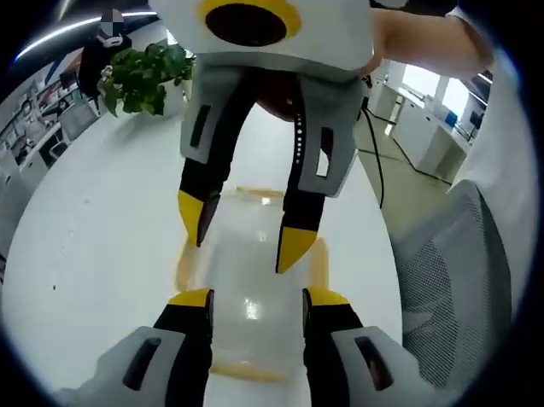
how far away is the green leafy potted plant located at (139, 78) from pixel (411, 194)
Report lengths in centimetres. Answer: 226 centimetres.
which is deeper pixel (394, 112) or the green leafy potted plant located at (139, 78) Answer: Pixel (394, 112).
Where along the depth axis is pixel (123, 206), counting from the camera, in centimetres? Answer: 25 centimetres.
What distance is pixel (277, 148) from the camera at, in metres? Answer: 0.38 metres.
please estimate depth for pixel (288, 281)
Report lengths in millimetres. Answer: 206 millimetres.
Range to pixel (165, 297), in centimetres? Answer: 17 centimetres.
